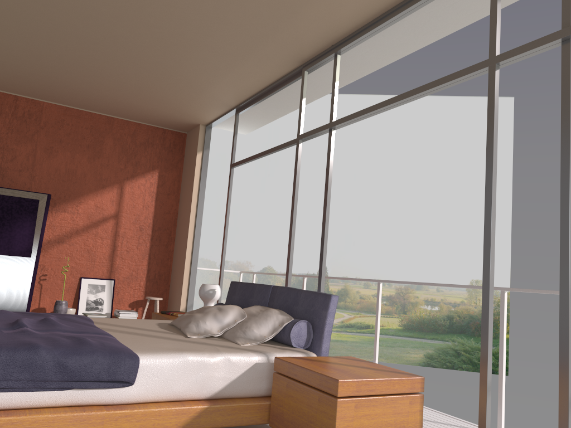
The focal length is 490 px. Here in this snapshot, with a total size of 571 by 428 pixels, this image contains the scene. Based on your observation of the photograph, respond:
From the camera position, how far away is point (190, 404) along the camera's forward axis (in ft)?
8.73

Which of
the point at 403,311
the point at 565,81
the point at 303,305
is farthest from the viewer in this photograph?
the point at 403,311

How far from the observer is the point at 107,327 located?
355 cm

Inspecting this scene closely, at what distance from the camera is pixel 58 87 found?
6170mm

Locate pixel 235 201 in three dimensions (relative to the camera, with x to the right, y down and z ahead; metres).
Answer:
(-2.49, -0.63, 24.68)

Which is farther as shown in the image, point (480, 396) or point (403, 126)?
point (403, 126)

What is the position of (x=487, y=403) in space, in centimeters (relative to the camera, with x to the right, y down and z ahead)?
(109, 102, 267)

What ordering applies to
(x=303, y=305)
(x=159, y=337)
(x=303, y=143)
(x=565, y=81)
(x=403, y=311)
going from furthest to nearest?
(x=303, y=143)
(x=403, y=311)
(x=303, y=305)
(x=159, y=337)
(x=565, y=81)

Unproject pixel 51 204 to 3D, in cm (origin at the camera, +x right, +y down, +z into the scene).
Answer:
(-316, -13, 668)

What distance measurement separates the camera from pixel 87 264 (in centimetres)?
685

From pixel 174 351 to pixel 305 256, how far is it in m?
21.1

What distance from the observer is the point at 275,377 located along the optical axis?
2826mm

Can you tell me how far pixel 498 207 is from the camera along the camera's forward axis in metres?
22.6

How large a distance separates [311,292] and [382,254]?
20127 mm

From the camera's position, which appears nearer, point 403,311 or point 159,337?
point 159,337

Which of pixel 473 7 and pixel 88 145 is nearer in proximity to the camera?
pixel 473 7

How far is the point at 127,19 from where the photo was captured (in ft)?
14.2

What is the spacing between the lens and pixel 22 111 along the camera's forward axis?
6583 mm

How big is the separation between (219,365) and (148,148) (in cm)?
523

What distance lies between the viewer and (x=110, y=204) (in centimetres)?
706

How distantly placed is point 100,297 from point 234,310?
392 centimetres

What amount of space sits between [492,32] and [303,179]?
69.9ft

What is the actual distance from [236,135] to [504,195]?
19428 millimetres
